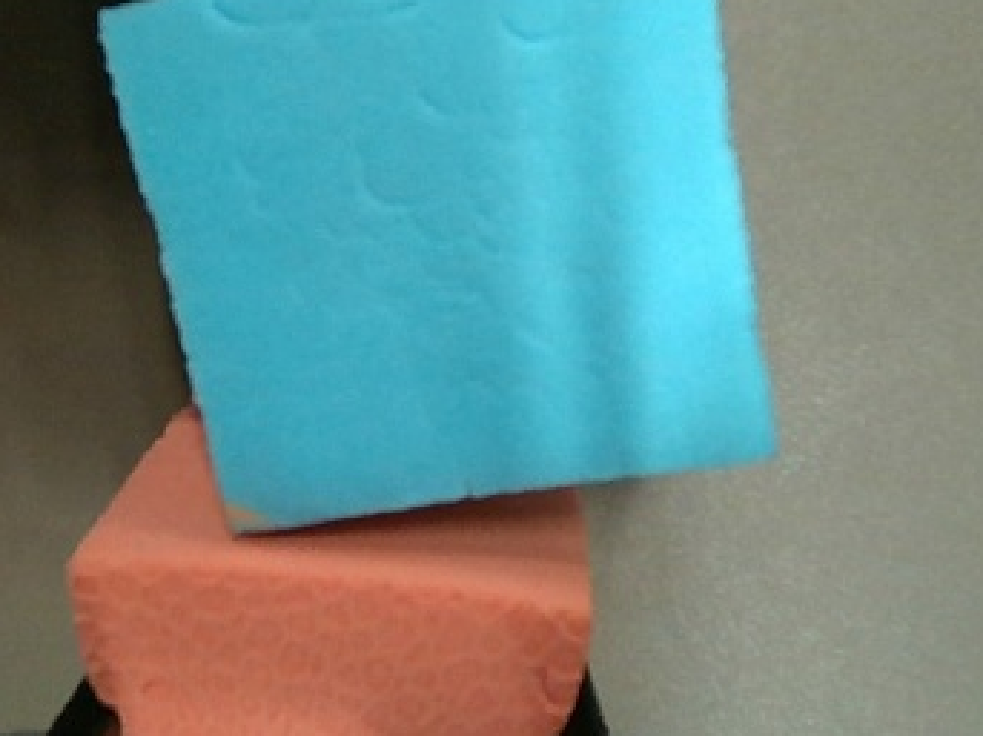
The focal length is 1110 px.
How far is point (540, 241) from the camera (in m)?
0.11
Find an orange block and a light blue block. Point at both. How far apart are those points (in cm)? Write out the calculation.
Orange block: pixel (345, 697), depth ≈ 12.9 cm
Light blue block: pixel (442, 167), depth ≈ 11.2 cm
Difference in the image plane ≈ 6.1 cm
Depth difference = 12.9 - 11.2 = 1.7 cm
Straight-line distance = sqrt(difference in the image plane^2 + depth difference^2) = sqrt(6.1^2 + 1.7^2) = 6.3 cm
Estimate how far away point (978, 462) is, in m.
0.17
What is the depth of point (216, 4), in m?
0.11
